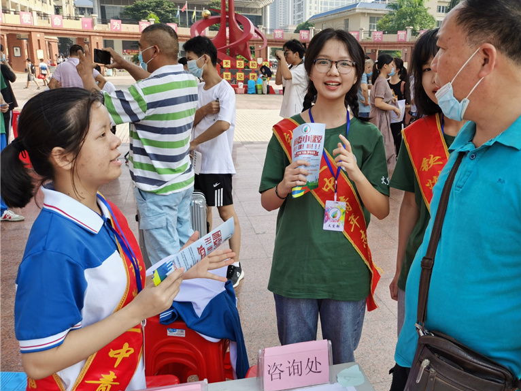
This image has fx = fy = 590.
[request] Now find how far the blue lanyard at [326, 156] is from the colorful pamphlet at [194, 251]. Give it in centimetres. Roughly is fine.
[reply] 66 centimetres
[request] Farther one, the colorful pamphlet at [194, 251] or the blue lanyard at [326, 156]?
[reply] the blue lanyard
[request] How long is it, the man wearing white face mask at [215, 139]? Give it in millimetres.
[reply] 1688 millimetres
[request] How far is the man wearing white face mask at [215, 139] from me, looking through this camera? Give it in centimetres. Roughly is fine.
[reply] 394 centimetres
